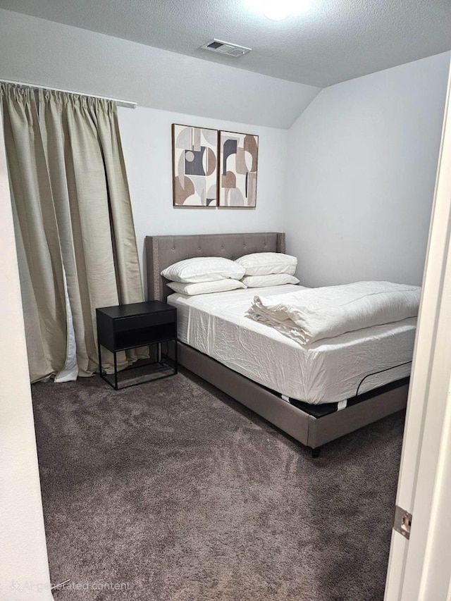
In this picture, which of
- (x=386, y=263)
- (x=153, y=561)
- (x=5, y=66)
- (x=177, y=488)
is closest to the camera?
(x=153, y=561)

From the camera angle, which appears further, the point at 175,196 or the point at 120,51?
the point at 175,196

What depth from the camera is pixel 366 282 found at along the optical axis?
3277 mm

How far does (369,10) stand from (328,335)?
6.26ft

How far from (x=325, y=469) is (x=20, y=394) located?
1723 millimetres

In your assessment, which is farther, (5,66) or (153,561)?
(5,66)

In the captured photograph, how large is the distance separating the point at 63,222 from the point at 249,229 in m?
1.93

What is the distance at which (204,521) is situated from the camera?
1.90 meters

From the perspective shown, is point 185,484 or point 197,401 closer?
point 185,484

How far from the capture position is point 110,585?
5.16ft

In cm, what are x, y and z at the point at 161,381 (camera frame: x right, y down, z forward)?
(-52, 66, 338)

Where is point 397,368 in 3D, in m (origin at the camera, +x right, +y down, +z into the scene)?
(1.10, 0.43, 2.67)

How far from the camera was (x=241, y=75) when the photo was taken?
3574mm

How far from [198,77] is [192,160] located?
0.69 m

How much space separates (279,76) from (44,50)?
1.93 m

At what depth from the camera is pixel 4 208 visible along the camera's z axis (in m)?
1.03

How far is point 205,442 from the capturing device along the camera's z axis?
2508mm

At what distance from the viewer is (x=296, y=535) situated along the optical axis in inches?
71.6

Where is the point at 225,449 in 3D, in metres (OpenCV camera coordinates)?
(0.00, 0.87, 2.44)

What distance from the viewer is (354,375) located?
2420 mm

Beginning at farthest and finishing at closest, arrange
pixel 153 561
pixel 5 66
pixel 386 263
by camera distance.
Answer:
pixel 386 263 > pixel 5 66 > pixel 153 561

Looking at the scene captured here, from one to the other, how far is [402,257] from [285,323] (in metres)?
1.58

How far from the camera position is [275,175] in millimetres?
4477
